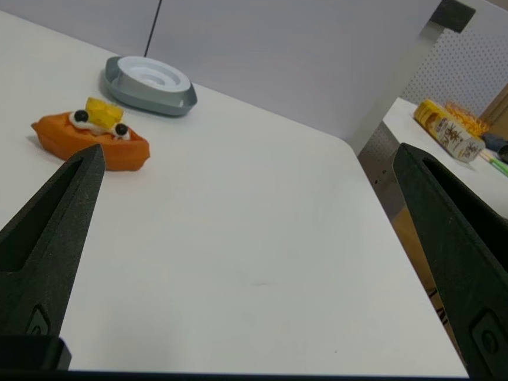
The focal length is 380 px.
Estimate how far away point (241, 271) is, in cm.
34.4
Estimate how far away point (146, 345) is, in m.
0.256
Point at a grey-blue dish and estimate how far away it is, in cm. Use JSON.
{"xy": [185, 105], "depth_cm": 53.8}
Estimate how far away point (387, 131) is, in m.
0.888
